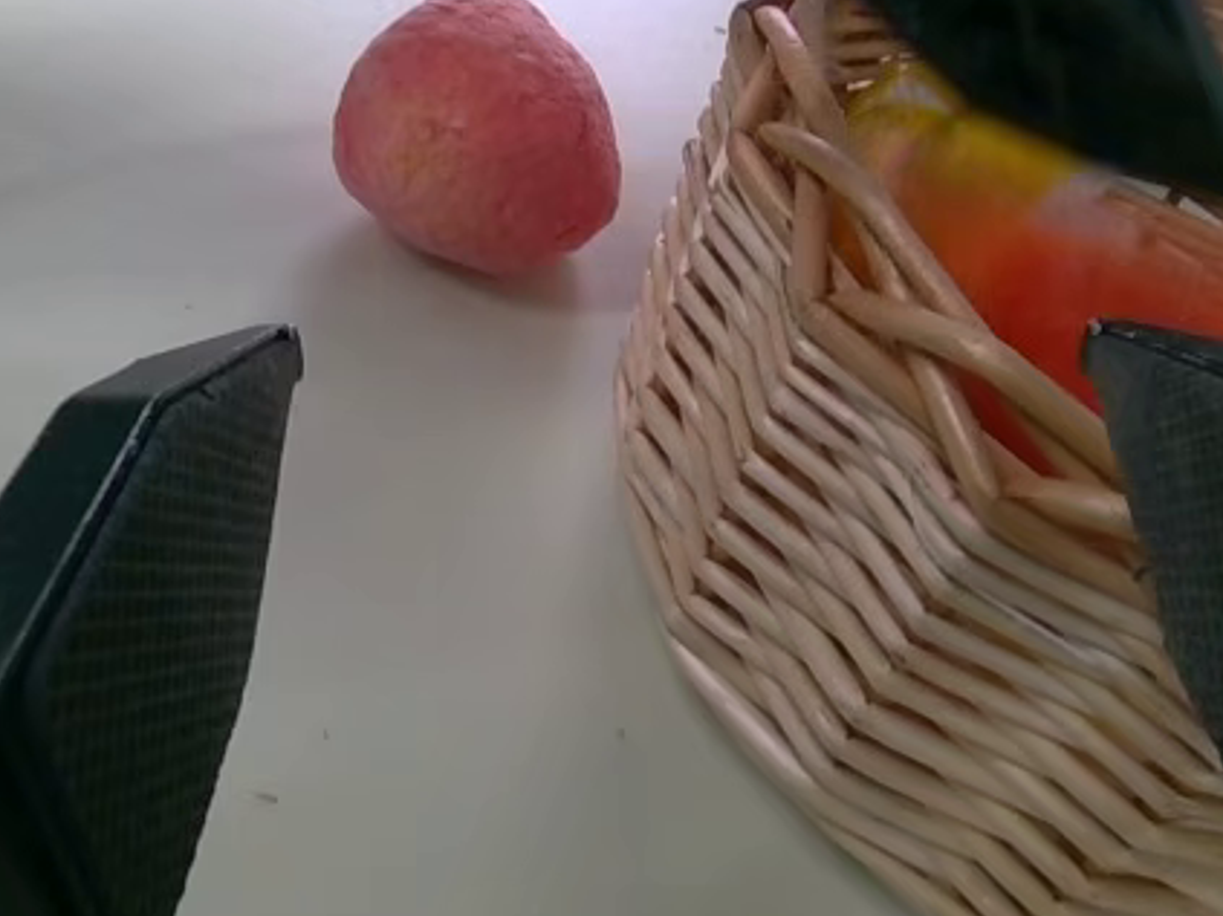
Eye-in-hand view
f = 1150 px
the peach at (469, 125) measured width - 6.1 cm
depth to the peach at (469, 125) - 23.6 cm
